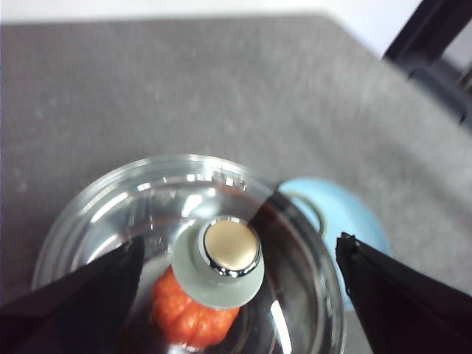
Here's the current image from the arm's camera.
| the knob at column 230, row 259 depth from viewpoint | 22.1 cm |
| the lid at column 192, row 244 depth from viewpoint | 23.3 cm |
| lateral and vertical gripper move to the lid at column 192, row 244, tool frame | left: 3.4 cm; down: 5.3 cm |
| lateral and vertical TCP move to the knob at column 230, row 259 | left: 0.7 cm; down: 5.7 cm |
